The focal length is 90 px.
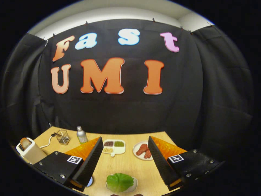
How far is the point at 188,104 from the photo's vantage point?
0.72 meters

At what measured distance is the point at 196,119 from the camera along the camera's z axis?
0.74 meters

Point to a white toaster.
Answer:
[31, 153]

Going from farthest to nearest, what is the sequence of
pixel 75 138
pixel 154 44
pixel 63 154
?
pixel 154 44, pixel 75 138, pixel 63 154

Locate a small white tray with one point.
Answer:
(134, 185)

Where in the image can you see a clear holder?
(62, 136)

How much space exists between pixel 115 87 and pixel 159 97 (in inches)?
14.39

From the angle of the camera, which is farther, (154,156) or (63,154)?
(154,156)

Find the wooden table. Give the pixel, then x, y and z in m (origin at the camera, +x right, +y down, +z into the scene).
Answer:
(126, 166), at (-0.015, 0.409, 0.333)

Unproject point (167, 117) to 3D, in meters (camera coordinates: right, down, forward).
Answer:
(0.340, 0.203, 0.738)

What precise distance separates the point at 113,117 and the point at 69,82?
0.56 metres

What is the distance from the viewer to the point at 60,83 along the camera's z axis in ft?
2.25

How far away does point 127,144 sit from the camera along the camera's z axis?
0.54 meters

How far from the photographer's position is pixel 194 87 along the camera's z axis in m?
0.69

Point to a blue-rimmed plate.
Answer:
(90, 182)

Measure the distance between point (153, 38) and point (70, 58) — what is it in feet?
2.64

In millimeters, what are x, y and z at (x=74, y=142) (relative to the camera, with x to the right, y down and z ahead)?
(-416, 374, 485)

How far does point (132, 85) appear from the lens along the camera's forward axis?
0.68m

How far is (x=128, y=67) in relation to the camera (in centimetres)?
65.4

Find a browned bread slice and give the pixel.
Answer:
(25, 143)

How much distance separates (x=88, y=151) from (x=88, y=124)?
789mm

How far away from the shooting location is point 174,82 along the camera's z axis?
0.69 meters
